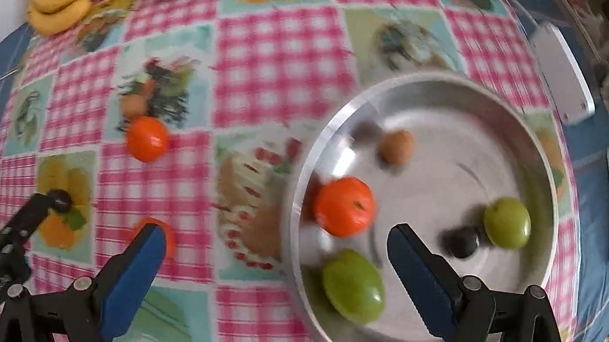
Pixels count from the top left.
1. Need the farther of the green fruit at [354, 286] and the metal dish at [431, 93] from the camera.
The metal dish
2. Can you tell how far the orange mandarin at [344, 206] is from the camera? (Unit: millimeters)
Approx. 157 mm
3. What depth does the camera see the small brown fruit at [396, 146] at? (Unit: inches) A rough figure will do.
Approx. 7 in
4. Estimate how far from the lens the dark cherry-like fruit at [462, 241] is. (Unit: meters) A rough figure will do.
Approx. 0.15 m
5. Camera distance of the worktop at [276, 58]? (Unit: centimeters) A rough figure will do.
Approx. 23 cm
